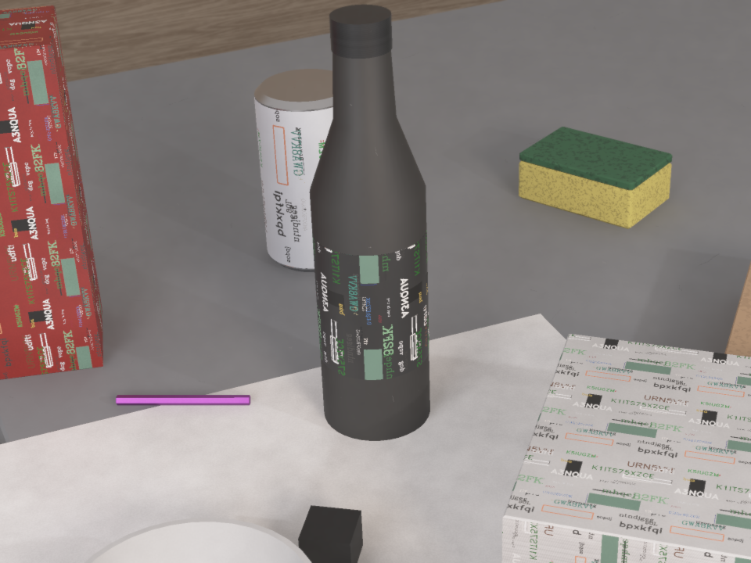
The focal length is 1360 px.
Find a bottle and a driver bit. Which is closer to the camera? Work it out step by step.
Bottle: pixel (370, 243), depth ≈ 68.4 cm
Driver bit: pixel (182, 399), depth ≈ 77.8 cm
Depths: 68.4 < 77.8
Answer: bottle
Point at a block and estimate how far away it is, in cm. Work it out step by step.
Position in the image: (332, 535)
Endpoints: (300, 534), (361, 534)
Size in the image = 361 - 300 = 61 px
Actual size ≈ 3.0 cm
Depth = focal length × actual size / size in the image = 1360 × 3.0 / 61 = 66.9 cm
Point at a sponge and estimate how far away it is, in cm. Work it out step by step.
Position in the image: (594, 177)
Endpoints: (520, 158), (668, 196)
Size in the image = √((668 - 520)² + (196 - 158)²) = 153 px
Actual size ≈ 11.0 cm
Depth = focal length × actual size / size in the image = 1360 × 11.0 / 153 = 97.8 cm
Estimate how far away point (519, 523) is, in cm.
59.1
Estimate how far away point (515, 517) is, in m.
0.591
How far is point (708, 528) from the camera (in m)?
0.580
